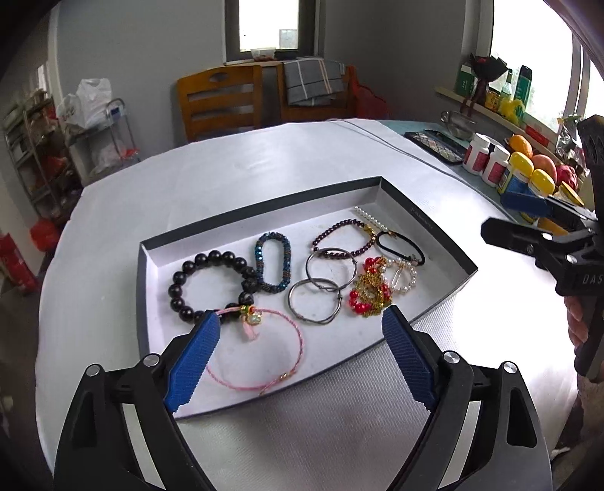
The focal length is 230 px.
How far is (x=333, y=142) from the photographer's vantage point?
17.48 inches

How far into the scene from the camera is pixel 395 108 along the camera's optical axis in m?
1.026

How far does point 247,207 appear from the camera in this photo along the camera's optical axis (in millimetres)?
228

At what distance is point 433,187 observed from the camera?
0.351 metres

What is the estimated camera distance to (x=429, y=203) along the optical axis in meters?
0.317

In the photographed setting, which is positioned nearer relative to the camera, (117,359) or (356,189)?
(117,359)

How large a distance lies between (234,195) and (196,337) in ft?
0.846

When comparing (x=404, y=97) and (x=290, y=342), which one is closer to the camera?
(x=290, y=342)

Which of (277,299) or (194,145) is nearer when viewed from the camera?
(277,299)

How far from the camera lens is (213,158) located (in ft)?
1.297

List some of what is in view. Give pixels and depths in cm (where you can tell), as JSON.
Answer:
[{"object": "pearl bar clip", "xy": [372, 221], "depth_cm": 27.5}, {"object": "blue beaded bracelet", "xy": [273, 267]}, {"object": "black bead bracelet", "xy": [211, 283]}, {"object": "dark purple bead bracelet", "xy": [342, 236]}, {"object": "pink string bracelet", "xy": [264, 351]}, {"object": "black hair tie", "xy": [400, 247]}]

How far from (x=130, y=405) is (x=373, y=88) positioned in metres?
1.511

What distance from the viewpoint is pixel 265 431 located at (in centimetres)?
13.0

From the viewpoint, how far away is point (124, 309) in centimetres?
18.7

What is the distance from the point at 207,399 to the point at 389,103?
1.395 meters

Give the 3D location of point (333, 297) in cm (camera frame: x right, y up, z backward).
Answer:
(2.9, -4.3, -20.7)

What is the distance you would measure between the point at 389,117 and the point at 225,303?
1282 millimetres

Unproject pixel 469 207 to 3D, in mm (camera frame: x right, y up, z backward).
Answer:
(287, 72, -319)
